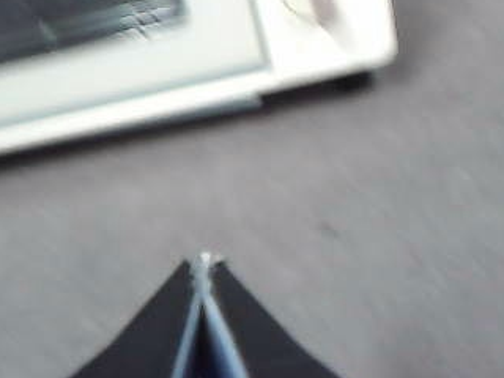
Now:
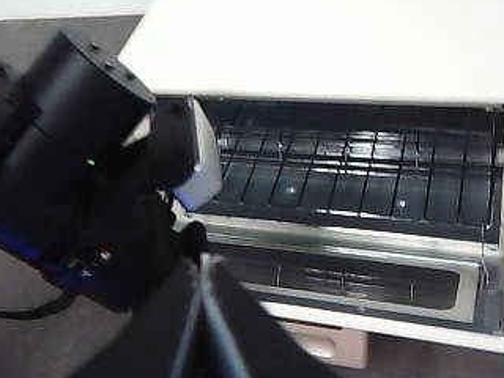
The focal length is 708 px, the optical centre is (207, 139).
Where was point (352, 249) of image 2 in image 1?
[55, 114]
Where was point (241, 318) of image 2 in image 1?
on the gripper
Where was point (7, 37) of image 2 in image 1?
out of view
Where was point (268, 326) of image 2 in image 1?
on the gripper
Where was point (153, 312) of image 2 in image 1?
on the gripper
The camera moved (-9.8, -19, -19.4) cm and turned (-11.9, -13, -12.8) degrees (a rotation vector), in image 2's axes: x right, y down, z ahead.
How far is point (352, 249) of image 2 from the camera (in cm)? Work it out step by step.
In image 1: (55, 114)
Lens distortion: small
Corrected for the turn = (55, 114) rotated by (11.9, 13, 12.8) degrees = (241, -50)
Disparity in y = -50 - 249 = -299 px
Pixels from centre = -50 - 139 = -189 px
Depth = (focal length · move down - pixels from centre · move ahead) / disparity = (708 · (-19) - (-189) · (-19.4)) / (-299) = (-13452 - 3666.6) / (-299) = -17118.6 / (-299) = 57.3 cm
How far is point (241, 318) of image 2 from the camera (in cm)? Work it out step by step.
In image 1: it moves with the camera, so can't triangulate
Depth by eye ≈ 10.4 cm
